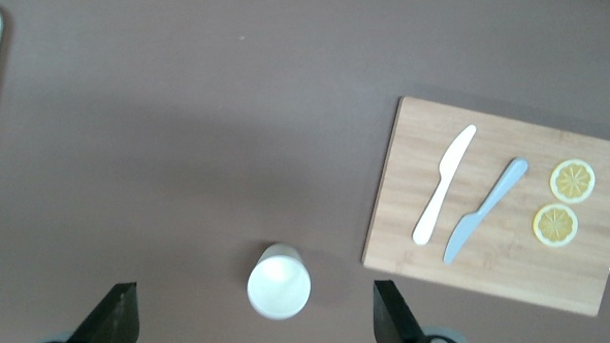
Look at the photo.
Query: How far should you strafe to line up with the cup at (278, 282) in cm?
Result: Right by 0.9 cm
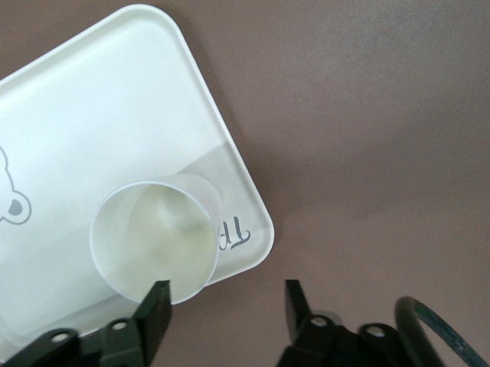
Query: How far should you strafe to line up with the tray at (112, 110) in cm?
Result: Left by 9.6 cm
